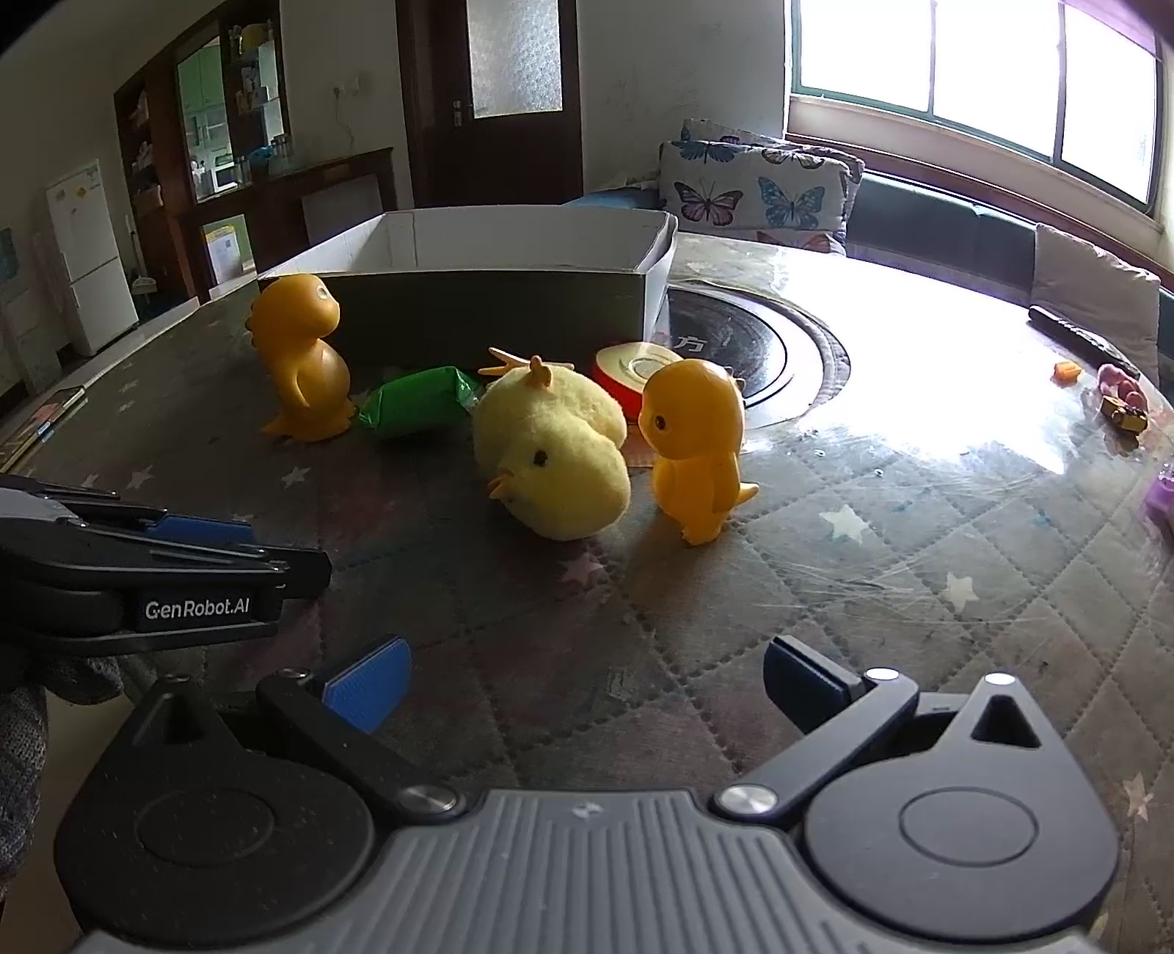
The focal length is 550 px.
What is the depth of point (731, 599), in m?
0.192
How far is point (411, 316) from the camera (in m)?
0.315
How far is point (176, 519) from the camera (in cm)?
16.2
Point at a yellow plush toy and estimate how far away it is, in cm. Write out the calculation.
Position in the image: (548, 432)
Endpoints: (545, 362), (556, 539)
Apparent size = √((556 − 545)² + (539 − 362)²) = 177 px
Actual size ≈ 6.8 cm
Depth = focal length × actual size / apparent size = 550 × 6.8 / 177 = 21.1 cm
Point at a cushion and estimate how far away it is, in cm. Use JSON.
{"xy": [760, 194], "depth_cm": 139.2}
